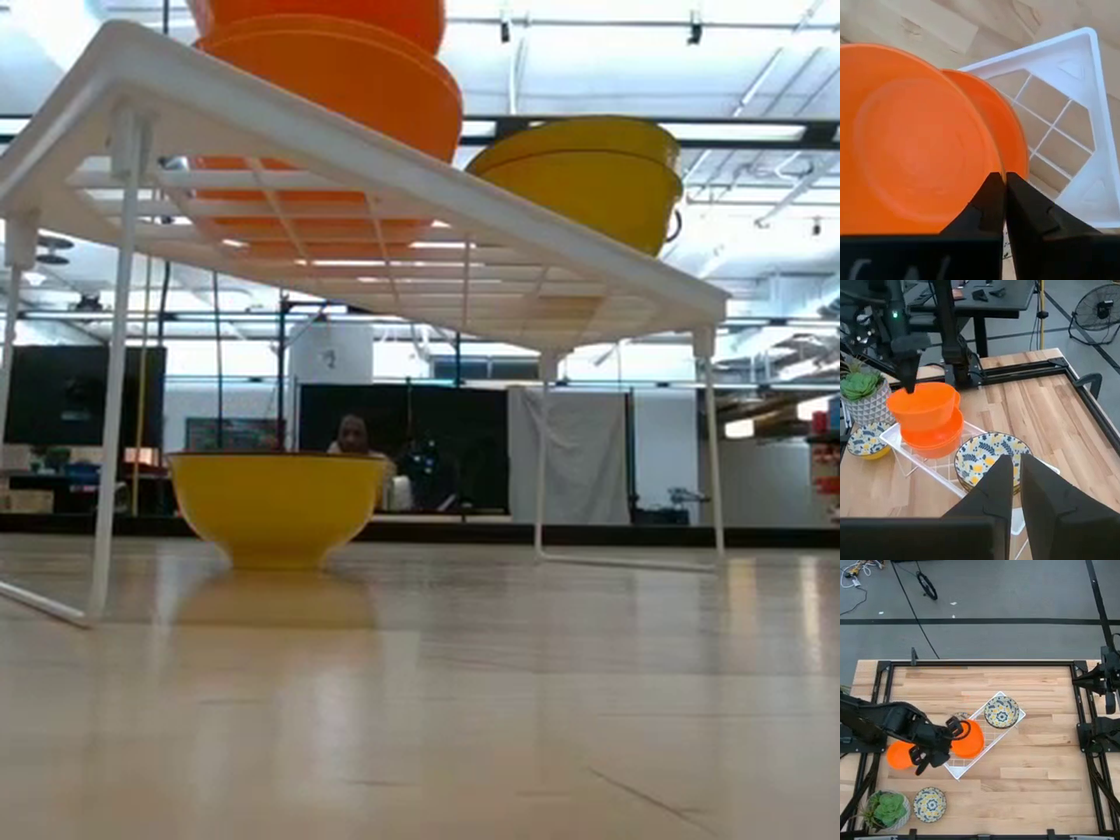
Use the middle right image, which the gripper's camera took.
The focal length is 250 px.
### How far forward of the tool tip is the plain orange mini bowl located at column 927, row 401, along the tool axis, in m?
That'd be 0.361 metres.

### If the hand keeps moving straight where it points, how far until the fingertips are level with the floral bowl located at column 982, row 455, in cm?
About 28.9 centimetres.

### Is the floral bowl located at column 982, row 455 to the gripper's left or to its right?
Left, I think.

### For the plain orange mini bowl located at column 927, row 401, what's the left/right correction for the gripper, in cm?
Approximately 13.3 centimetres left.

